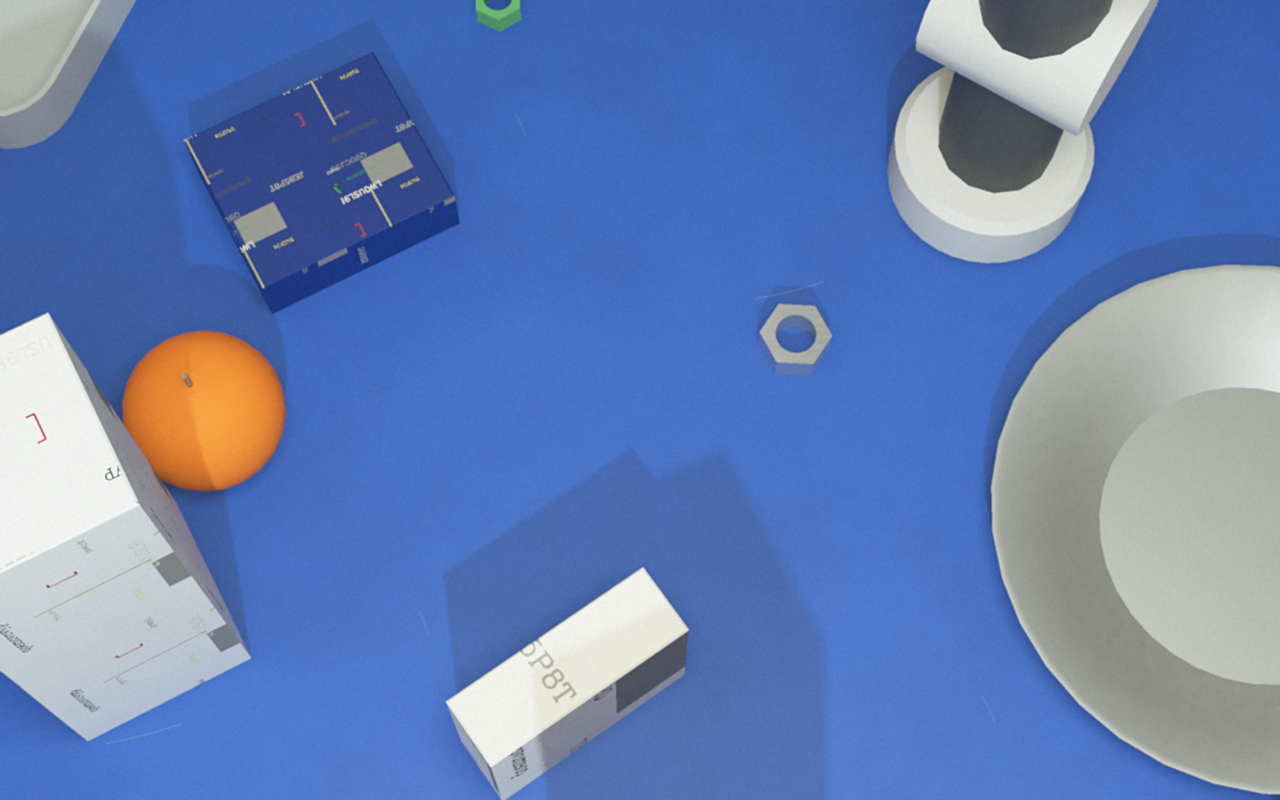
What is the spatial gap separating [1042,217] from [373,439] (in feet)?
0.940

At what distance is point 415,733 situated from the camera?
0.814 metres

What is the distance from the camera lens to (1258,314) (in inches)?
33.84

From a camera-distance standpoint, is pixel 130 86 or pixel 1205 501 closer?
pixel 1205 501

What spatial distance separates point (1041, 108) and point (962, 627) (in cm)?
20.7

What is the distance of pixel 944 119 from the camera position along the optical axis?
84.9cm

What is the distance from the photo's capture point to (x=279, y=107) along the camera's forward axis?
0.877 meters

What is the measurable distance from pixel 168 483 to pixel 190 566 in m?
0.124

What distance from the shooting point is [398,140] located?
0.872 meters

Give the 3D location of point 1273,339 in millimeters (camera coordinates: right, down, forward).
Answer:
(259, -25, 860)

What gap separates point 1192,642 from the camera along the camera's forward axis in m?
0.824

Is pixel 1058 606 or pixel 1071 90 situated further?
pixel 1058 606

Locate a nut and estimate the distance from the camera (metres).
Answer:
(794, 320), 0.867 metres

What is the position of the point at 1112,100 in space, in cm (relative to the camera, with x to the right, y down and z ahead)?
(20.5, -13.0, 91.2)

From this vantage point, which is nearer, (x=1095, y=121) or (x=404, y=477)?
(x=404, y=477)

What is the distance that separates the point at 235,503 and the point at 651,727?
0.624ft

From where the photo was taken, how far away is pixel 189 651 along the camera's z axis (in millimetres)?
780

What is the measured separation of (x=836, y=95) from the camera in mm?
912
